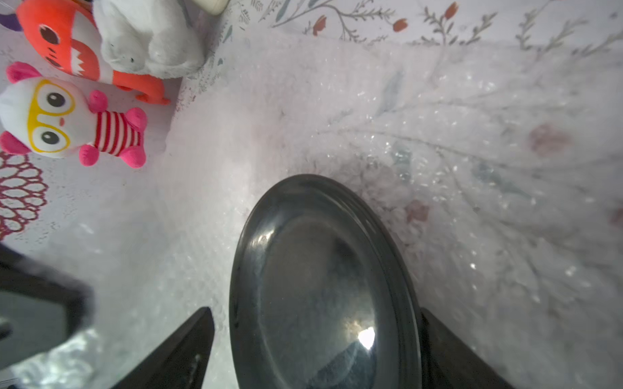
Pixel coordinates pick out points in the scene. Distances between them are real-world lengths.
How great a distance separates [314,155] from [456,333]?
126 mm

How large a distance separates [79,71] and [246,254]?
487 millimetres

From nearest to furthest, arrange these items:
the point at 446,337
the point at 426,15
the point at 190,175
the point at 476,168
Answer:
the point at 446,337
the point at 476,168
the point at 426,15
the point at 190,175

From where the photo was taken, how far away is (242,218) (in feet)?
0.762

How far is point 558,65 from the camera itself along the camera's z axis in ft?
0.279

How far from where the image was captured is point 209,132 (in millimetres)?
333

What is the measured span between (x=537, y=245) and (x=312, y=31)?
20.5 centimetres

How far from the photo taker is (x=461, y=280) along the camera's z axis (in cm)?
9.6

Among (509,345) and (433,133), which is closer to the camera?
(509,345)

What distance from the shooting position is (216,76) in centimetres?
34.7

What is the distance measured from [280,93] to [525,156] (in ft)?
0.615

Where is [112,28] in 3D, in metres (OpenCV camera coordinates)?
(-0.281, -0.219, 0.320)

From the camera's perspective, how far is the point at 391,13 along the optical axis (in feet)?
0.462

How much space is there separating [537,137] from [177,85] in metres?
0.632

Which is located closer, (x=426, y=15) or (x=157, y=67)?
(x=426, y=15)

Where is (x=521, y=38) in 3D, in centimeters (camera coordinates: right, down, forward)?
(8.8, -6.1, 9.4)

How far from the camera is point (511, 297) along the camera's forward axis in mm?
85

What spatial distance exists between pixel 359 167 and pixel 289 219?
0.055m

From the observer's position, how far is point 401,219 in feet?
0.388

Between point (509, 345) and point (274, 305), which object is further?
point (274, 305)

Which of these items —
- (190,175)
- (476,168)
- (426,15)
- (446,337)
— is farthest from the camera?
(190,175)

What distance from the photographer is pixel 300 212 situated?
13.9cm

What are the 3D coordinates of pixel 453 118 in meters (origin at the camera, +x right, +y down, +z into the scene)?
(0.068, -0.034, 0.108)
